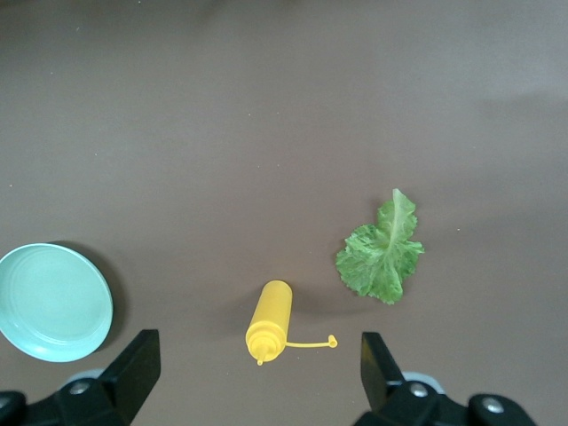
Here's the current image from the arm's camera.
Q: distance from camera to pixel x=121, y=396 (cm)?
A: 11.5 centimeters
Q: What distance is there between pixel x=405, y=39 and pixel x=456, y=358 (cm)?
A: 48.1 centimeters
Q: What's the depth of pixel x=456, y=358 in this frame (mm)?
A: 535 millimeters
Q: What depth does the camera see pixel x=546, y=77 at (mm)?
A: 456 millimeters
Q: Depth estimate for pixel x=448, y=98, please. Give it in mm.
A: 467 millimeters
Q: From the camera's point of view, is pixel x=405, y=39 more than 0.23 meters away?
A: yes
